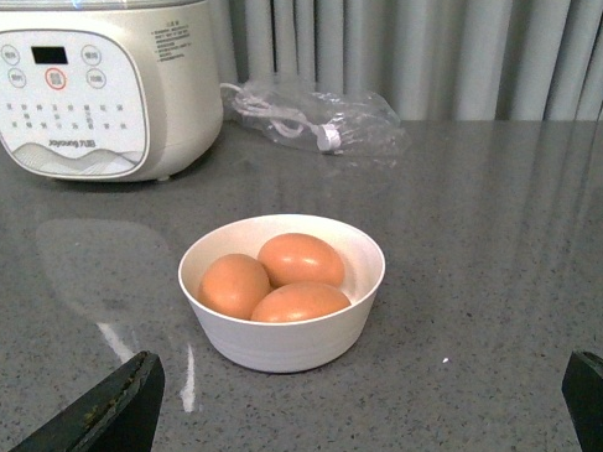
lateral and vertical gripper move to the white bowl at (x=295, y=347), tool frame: 1.8 centimetres left and 9.8 centimetres down
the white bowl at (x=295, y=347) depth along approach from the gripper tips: 11.9 centimetres
